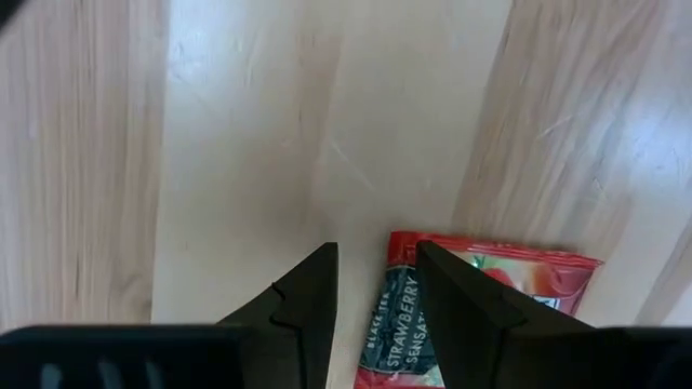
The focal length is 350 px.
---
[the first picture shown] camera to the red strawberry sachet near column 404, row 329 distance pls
around 12.1 centimeters
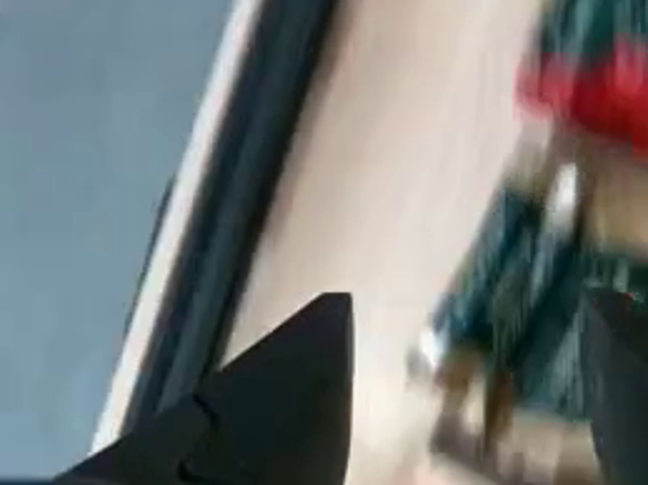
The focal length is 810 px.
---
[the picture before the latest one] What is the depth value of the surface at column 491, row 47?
around 9.8 centimeters
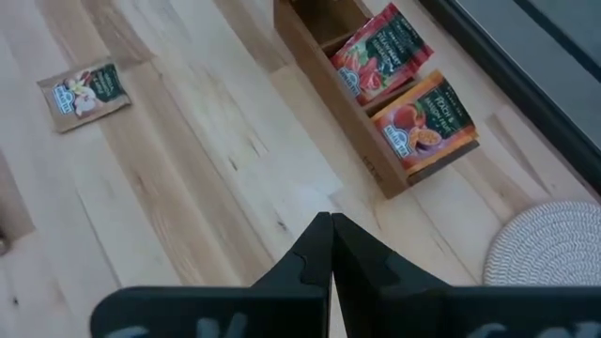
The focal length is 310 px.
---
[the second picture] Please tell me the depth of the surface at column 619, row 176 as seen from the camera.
around 17.8 centimeters
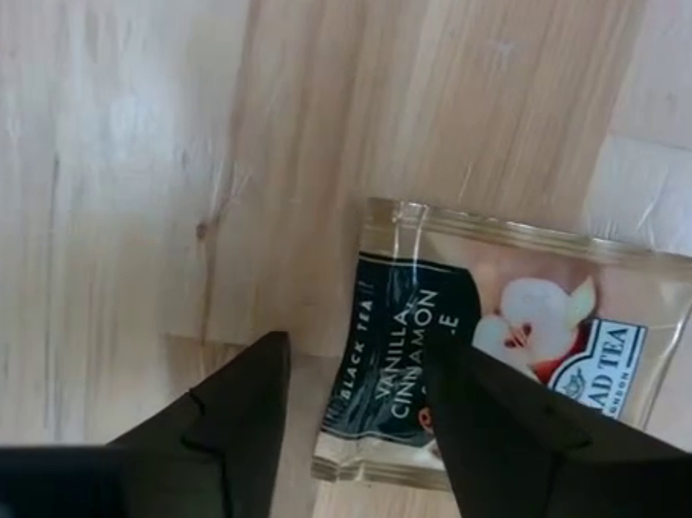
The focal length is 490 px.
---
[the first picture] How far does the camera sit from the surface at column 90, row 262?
around 10.5 centimeters
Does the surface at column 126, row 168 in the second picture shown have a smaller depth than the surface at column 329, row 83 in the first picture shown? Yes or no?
no
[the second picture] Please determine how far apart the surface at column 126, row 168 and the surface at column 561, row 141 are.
around 138.9 centimeters
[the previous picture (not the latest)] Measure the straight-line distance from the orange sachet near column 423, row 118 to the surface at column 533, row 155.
around 16.6 centimeters
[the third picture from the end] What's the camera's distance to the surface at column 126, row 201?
around 149.9 centimeters
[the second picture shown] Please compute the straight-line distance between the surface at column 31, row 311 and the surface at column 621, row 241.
around 156.1 centimeters
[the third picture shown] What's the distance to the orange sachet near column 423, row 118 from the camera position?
around 26.8 centimeters
